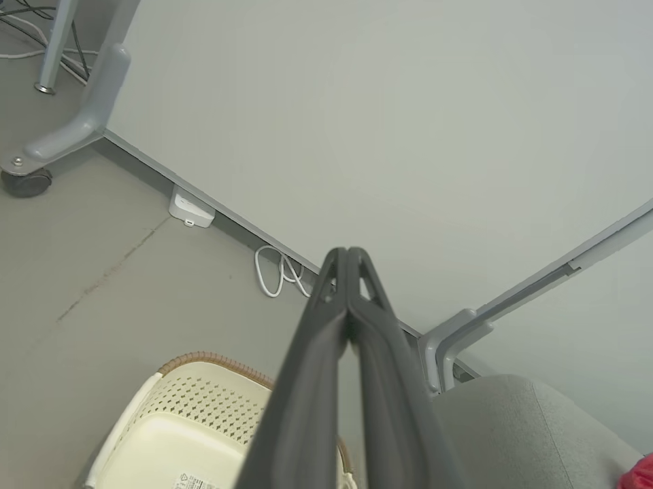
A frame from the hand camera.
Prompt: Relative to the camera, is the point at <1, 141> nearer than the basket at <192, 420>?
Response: nope

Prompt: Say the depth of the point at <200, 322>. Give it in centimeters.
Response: 63.9 centimeters

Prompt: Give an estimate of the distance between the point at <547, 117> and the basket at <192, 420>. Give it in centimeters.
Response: 77.6 centimeters

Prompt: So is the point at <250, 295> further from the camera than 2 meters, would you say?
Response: nope

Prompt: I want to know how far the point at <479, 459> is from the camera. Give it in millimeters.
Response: 532 millimeters

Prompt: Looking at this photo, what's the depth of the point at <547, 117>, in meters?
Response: 0.556 meters

